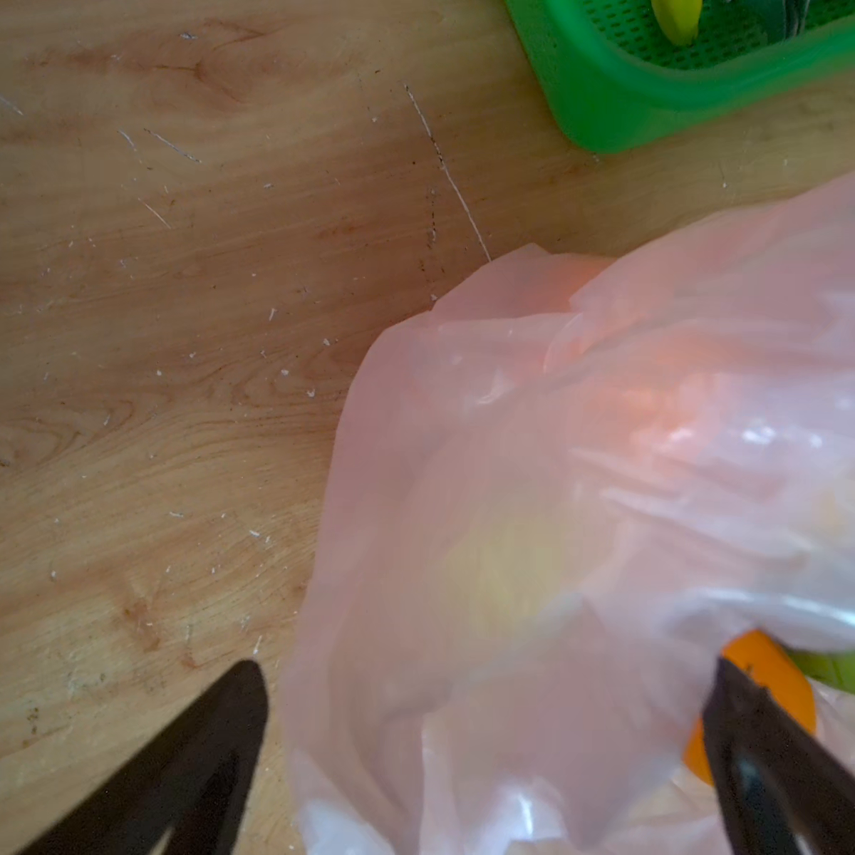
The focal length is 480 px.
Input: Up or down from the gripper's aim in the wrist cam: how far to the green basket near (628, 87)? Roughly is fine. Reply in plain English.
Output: On the wrist cam picture, the green basket is away from where the fingers aim, vertically, by 4 in up.
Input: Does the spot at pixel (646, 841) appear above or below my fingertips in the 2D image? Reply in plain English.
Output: In the 2D image, the spot at pixel (646, 841) is below the fingertips.
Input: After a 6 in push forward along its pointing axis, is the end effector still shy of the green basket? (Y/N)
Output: Y
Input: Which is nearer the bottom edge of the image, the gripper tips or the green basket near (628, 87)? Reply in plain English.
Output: The gripper tips are closer to the bottom edge than the green basket near (628, 87).
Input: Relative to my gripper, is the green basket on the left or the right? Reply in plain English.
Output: To bring the tool in line with the green basket, nudge it right.
